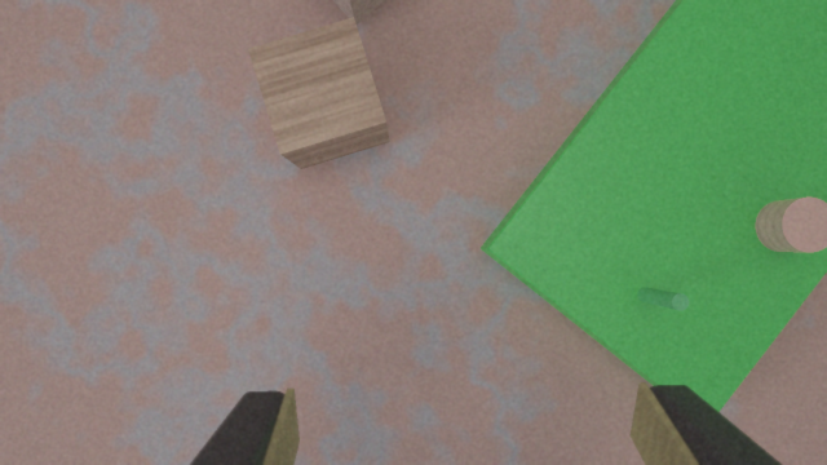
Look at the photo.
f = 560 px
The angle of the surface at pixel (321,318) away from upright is 90°.
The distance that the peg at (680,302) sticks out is 2.4 cm.
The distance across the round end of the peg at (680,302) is 0.5 cm.
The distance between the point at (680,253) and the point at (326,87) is 12.9 cm.
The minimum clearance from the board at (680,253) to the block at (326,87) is 5.0 cm.
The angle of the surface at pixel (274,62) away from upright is 90°.
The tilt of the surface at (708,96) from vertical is 90°.
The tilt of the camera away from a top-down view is 1°.
